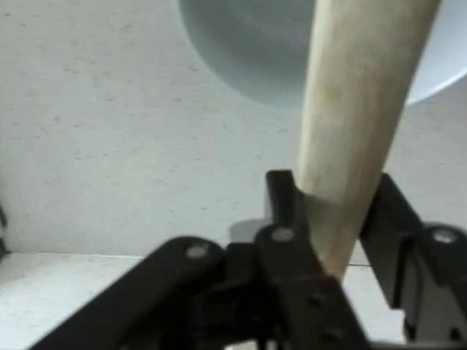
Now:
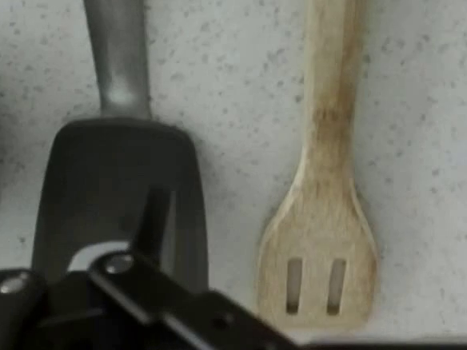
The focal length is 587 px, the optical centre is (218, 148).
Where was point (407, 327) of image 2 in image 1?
out of view
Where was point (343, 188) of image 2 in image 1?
out of view
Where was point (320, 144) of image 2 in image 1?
out of view
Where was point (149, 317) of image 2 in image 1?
on the gripper
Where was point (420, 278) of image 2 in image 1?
out of view
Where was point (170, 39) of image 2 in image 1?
out of view
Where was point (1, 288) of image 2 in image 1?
on the gripper
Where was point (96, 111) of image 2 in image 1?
out of view
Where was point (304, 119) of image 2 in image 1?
out of view
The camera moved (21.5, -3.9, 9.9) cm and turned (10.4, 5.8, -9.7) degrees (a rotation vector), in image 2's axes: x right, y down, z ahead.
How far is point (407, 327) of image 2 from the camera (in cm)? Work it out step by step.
Same point in image 1: out of view, so can't triangulate
Depth by eye ≈ 32.3 cm
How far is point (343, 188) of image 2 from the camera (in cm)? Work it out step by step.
Same point in image 1: out of view, so can't triangulate
Depth by eye ≈ 24.3 cm
